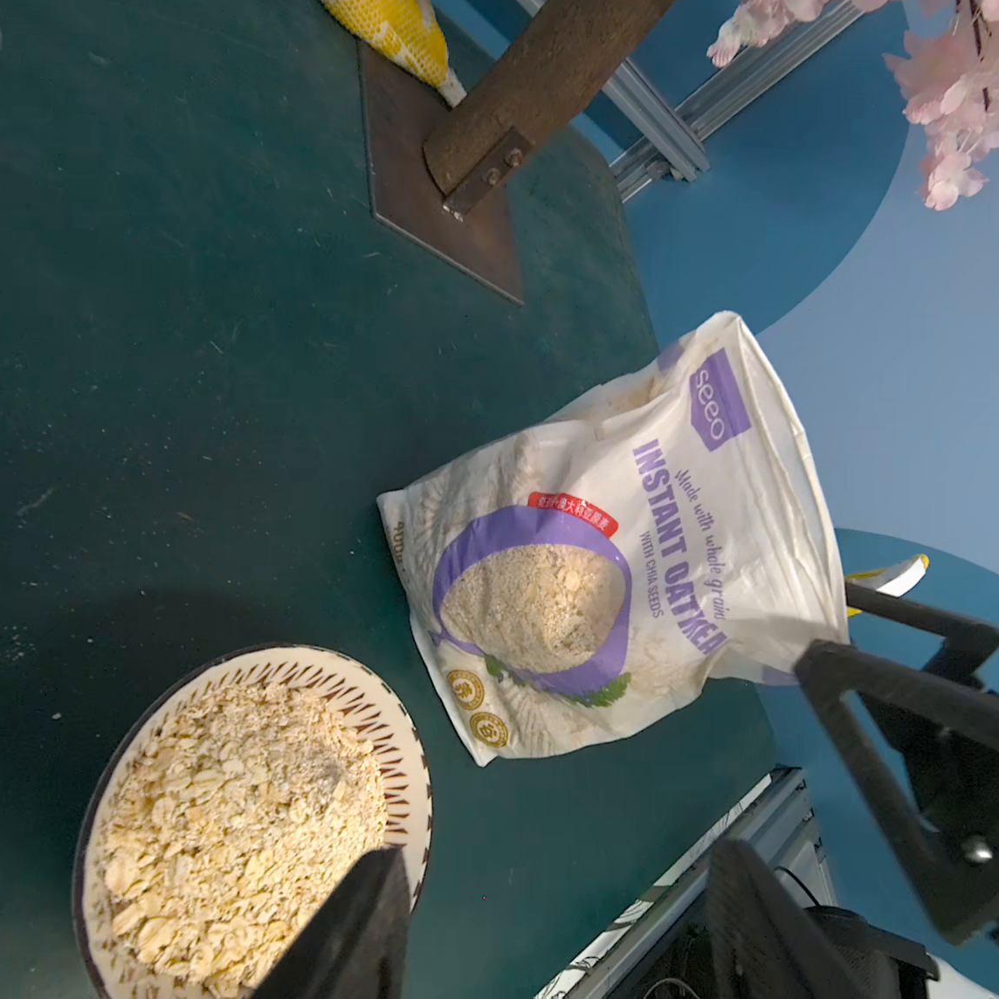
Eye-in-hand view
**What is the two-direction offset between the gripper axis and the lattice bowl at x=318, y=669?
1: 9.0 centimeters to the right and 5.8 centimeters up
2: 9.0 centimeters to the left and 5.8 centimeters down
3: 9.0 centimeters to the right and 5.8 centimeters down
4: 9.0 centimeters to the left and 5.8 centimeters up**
2: 9.0 centimeters to the left and 5.8 centimeters down

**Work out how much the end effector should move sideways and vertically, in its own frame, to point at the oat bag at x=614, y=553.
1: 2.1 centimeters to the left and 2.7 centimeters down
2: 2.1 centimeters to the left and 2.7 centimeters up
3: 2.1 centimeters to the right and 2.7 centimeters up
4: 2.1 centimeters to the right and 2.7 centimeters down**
4: 2.1 centimeters to the right and 2.7 centimeters down

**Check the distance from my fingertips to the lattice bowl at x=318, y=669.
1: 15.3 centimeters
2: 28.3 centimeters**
1: 15.3 centimeters

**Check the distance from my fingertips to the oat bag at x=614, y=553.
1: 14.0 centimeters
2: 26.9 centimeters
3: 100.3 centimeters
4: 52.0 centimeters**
1: 14.0 centimeters

